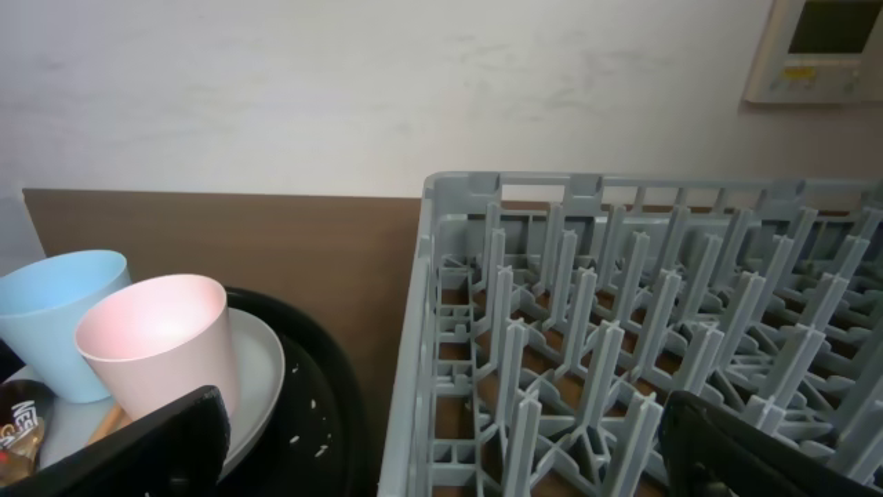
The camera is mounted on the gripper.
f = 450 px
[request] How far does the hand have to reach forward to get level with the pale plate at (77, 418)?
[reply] 5.6 in
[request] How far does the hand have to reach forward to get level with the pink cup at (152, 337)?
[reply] 6.3 in
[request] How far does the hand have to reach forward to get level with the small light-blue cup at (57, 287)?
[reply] 7.6 in
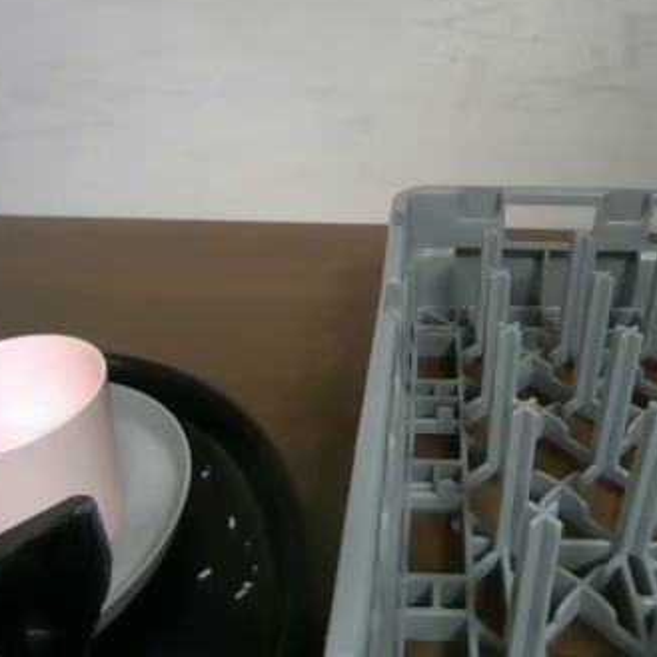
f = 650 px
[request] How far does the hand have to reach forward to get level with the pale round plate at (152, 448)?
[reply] 8.0 in
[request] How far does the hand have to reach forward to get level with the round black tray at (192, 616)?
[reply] 4.3 in
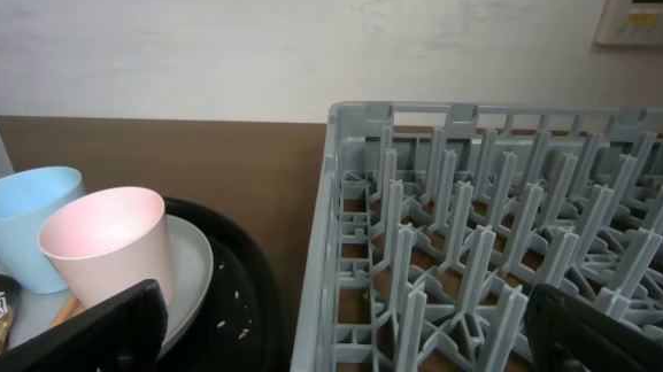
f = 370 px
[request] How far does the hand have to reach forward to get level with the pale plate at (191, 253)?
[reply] 7.9 in
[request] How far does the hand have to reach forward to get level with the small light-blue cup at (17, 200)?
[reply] 7.4 in
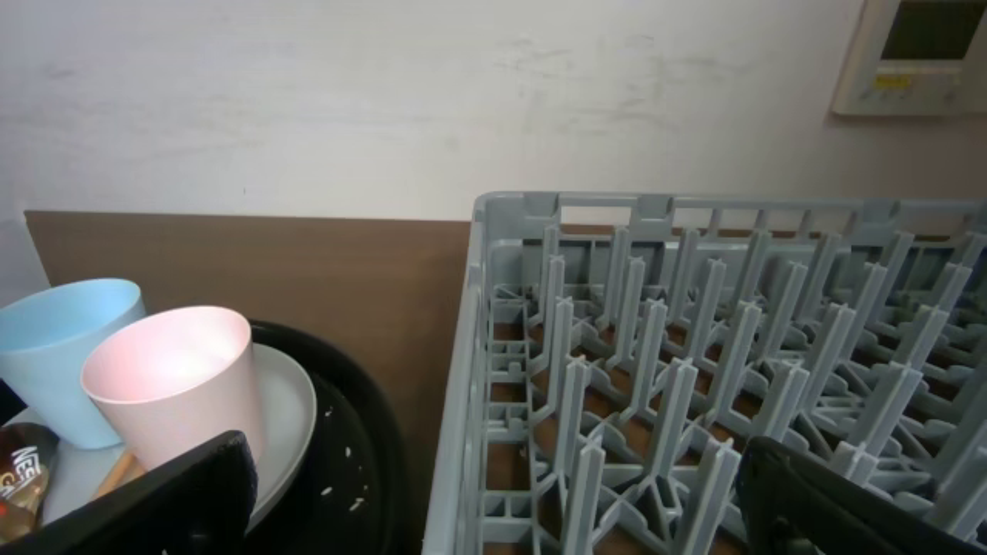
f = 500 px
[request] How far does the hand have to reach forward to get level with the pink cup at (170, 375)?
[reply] 6.3 in
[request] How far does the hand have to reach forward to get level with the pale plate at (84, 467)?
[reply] 5.6 in
